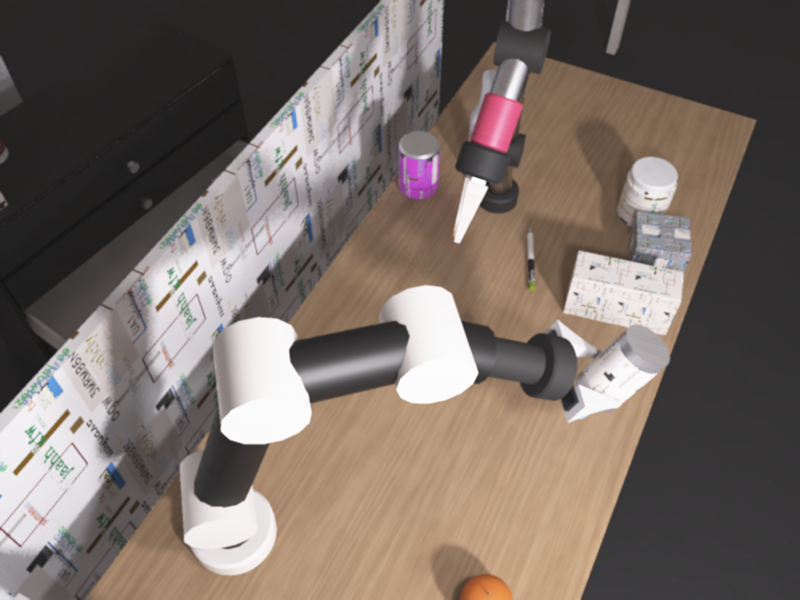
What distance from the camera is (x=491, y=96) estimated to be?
106.8 cm

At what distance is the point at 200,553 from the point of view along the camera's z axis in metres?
1.055

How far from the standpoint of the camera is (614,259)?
128.0cm

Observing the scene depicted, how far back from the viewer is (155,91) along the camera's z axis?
182.1 centimetres

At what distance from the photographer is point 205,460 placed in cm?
90.6

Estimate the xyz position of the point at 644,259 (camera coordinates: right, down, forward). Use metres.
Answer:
(0.419, -0.069, 1.352)

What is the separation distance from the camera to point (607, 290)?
1.258 metres

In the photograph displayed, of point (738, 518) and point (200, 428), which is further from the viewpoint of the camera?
point (738, 518)

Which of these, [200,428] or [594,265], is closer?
[594,265]

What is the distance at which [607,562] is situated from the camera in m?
1.757

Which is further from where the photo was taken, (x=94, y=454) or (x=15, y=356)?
(x=15, y=356)

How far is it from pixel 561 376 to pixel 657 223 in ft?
1.867

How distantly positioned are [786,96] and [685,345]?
1.174 m

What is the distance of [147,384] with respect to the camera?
49.21 inches

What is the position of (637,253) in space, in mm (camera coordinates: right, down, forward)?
(404, -79, 1344)

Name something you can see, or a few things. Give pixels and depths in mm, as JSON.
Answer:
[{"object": "pen", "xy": [531, 261], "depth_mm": 1388}, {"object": "can", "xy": [418, 164], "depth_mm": 1417}]

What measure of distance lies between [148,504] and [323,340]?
75.9cm

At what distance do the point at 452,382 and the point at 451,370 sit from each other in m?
0.026
